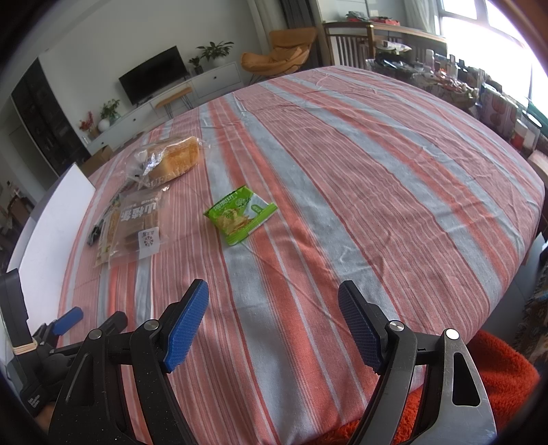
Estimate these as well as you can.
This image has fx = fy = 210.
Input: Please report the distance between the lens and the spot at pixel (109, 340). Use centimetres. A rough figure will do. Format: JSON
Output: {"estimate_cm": 6}
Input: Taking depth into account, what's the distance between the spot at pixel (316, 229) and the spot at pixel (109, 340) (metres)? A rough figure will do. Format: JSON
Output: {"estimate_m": 0.17}
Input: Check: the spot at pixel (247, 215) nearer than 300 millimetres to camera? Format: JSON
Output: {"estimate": true}
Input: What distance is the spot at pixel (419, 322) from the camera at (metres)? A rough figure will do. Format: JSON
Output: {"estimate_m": 0.11}
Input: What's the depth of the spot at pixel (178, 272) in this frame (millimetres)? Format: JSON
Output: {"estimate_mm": 190}
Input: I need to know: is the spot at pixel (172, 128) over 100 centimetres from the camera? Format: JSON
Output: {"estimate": false}
